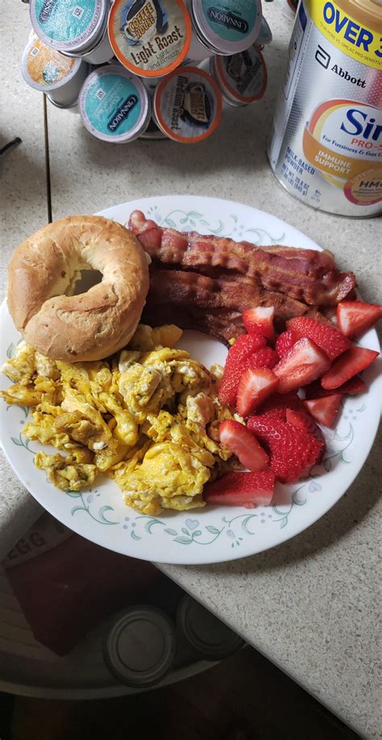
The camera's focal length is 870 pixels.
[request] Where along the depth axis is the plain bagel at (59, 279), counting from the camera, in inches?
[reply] approximately 22.6 inches
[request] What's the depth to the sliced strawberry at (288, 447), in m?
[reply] approximately 0.559 meters
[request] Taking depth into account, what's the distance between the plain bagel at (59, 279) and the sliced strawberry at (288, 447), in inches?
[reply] approximately 7.3 inches
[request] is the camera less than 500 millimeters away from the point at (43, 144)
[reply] no
